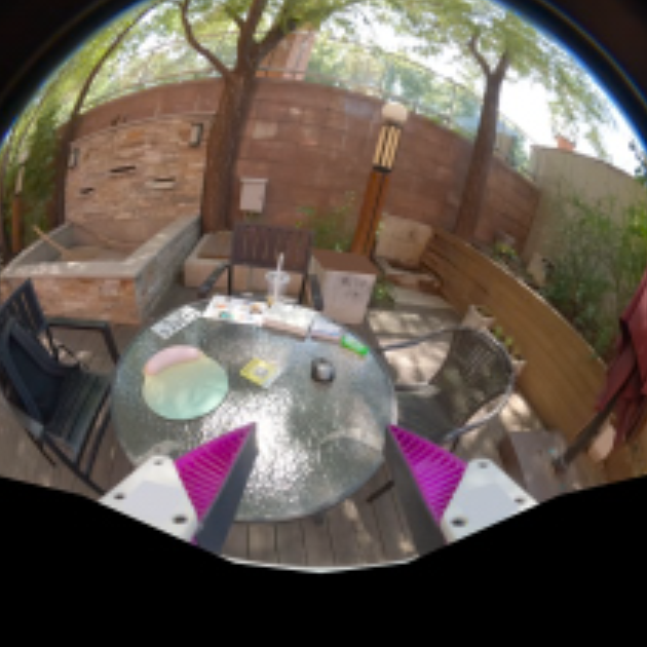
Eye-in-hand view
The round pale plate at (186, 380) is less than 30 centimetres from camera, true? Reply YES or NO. NO
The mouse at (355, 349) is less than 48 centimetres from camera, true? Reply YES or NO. NO
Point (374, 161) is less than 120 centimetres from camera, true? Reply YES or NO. NO
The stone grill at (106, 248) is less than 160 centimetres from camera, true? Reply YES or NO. NO
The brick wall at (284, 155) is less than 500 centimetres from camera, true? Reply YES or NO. YES
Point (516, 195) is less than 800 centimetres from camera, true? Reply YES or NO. YES
